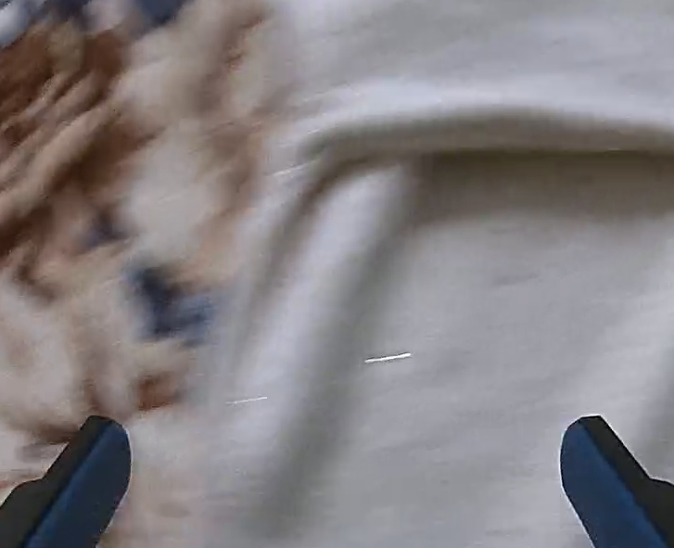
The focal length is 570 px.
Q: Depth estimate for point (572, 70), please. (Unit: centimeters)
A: roughly 18.9 centimeters
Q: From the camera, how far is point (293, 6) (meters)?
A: roughly 0.203 meters
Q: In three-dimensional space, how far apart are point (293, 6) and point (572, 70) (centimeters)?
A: roughly 10.9 centimeters
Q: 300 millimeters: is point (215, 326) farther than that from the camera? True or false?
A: false
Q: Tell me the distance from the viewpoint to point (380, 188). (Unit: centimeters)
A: roughly 18.9 centimeters
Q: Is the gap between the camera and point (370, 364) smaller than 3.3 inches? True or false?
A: false
